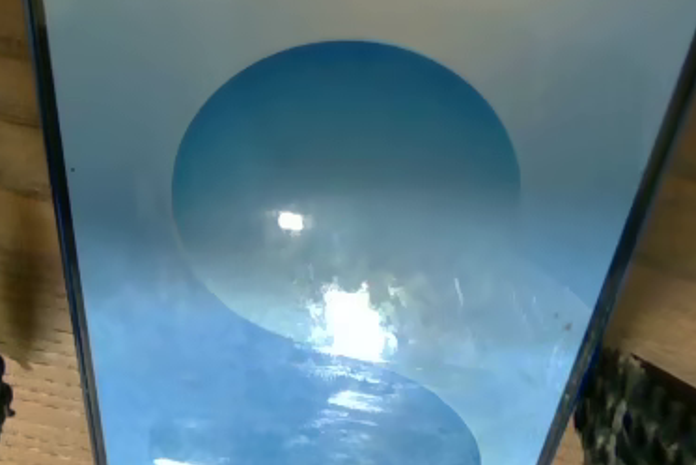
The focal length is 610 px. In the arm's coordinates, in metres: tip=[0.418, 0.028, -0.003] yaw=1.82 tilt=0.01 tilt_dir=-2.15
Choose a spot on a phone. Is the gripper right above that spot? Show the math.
Phone: pixel (374, 23)
Going straight down, the gripper lands at: (287, 381)
Error right in the picture ≈ 0.009 m
Error up in the picture ≈ 0.057 m
Picture right, in the arm's axes = (cos(yaw), sin(yaw)) = (cos(1.82), sin(1.82)) = (-0.247, 0.969)
Picture up, in the arm's axes = (-sin(yaw), cos(yaw)) = (-0.969, -0.247)
Move = error right * picture right + error up * picture up = 0.009 * (-0.247, 0.969) + 0.057 * (-0.969, -0.247) = (-0.057, -0.005) m
Target = tip + move = (0.418, 0.028) + (-0.057, -0.005) = (0.361, 0.023) m
Length of the move = sqrt((-0.057)^2 + (-0.005)^2) = 0.057 m
Lined up (within 0.02 m)? 0.057 >= 0.02, so no
